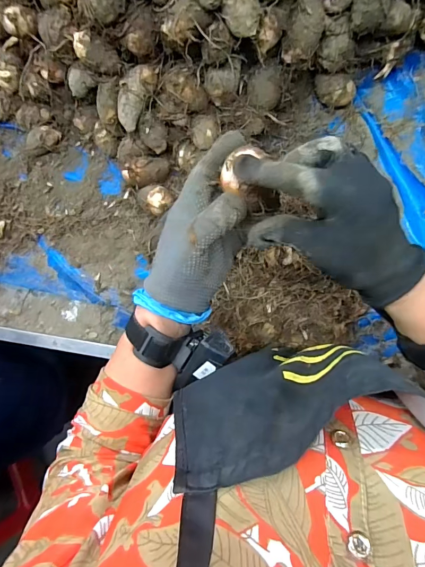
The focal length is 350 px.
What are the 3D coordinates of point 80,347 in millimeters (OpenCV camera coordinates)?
(-196, 94, 523)

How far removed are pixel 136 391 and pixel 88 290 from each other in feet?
0.847

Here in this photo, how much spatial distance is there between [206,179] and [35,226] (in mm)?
367

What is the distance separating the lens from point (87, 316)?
538mm

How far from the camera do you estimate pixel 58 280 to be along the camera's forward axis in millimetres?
553

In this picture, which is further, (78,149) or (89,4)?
(78,149)

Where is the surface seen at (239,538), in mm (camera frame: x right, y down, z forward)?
(14, 135, 188)

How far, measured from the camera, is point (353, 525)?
0.190m

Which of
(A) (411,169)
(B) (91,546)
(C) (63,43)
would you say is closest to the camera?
(B) (91,546)

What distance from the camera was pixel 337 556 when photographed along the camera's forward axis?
17.8 cm

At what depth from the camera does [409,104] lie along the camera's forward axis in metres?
0.497

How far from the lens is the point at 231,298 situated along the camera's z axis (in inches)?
18.79

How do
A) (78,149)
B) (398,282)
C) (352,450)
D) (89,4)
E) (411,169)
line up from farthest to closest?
(78,149)
(411,169)
(89,4)
(398,282)
(352,450)

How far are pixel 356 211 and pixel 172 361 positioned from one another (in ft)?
0.687

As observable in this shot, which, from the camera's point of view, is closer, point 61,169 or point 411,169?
point 411,169

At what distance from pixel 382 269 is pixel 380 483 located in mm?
139

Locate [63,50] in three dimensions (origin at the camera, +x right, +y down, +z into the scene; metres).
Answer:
(-0.189, -0.297, 0.446)

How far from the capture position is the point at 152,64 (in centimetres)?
44.5

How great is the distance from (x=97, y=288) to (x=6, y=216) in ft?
0.636

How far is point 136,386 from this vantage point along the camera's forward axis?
1.078ft

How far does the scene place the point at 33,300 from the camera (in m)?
0.560

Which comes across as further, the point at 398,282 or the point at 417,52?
the point at 417,52

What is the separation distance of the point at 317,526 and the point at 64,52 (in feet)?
1.819
